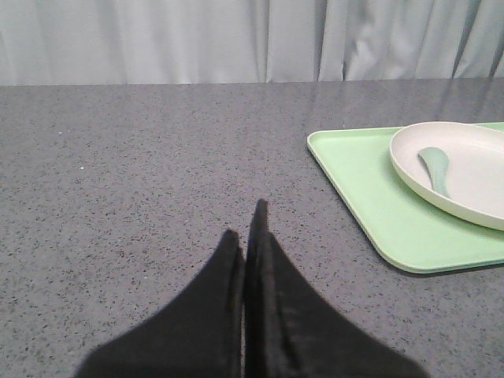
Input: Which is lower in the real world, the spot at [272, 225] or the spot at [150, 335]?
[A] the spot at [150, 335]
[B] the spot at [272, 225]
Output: B
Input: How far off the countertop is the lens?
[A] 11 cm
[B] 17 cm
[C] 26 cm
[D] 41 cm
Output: C
